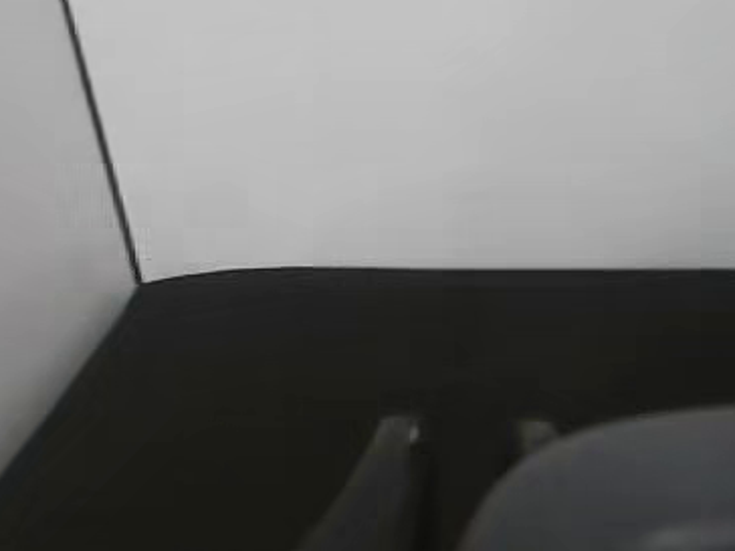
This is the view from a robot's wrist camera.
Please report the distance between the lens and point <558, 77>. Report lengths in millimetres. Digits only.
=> 400
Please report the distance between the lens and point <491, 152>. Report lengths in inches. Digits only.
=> 16.7
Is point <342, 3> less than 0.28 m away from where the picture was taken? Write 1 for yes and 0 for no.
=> 0
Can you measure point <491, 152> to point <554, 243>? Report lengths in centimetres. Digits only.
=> 5.4
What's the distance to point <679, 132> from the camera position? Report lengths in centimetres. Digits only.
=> 40.7
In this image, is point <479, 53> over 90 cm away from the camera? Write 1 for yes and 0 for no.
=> 0
